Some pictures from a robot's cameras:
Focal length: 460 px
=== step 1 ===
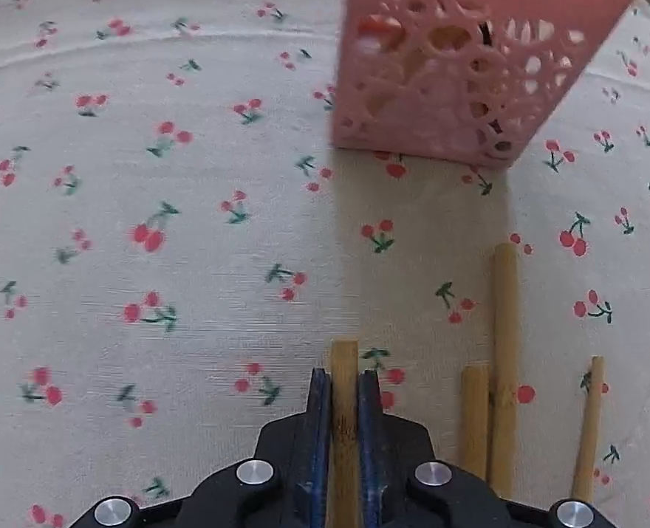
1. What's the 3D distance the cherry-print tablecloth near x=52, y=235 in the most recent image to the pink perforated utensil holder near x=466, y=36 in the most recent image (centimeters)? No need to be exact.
Estimated: 15 centimeters.
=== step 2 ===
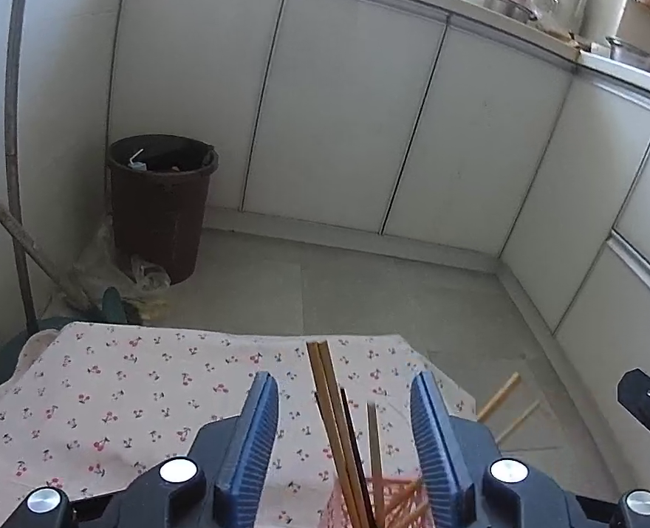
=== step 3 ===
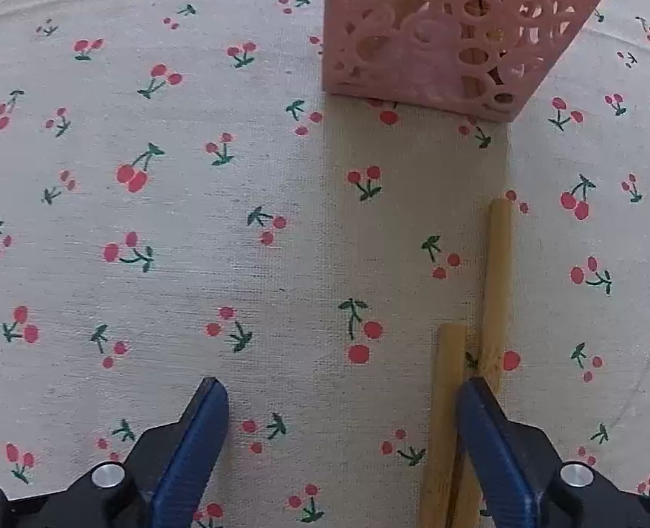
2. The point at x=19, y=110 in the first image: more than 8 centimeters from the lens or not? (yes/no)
Yes
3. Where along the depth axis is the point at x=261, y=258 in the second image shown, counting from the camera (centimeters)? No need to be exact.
I'd estimate 126 centimeters.
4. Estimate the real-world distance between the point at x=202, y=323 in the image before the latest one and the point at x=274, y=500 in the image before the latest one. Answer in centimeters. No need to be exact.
The distance is about 63 centimeters.
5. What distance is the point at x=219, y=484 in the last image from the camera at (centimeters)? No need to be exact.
Maybe 12 centimeters.
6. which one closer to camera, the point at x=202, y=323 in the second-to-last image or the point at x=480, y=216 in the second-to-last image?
That's the point at x=202, y=323 in the second-to-last image.
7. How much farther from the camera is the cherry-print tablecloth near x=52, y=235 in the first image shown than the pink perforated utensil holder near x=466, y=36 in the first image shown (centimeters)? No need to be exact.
4 centimeters farther.
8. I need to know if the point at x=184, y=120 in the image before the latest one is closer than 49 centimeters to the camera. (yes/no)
No
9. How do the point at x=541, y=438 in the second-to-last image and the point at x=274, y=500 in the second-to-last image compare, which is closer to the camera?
That's the point at x=274, y=500 in the second-to-last image.
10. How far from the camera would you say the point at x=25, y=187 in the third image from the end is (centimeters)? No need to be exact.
Around 15 centimeters.
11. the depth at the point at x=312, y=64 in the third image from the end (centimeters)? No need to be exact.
I'd say 17 centimeters.
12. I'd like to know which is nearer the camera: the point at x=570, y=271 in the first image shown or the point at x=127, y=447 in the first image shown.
It's the point at x=127, y=447 in the first image shown.
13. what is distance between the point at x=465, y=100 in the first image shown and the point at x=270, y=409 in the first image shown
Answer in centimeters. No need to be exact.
About 11 centimeters, straight-line.
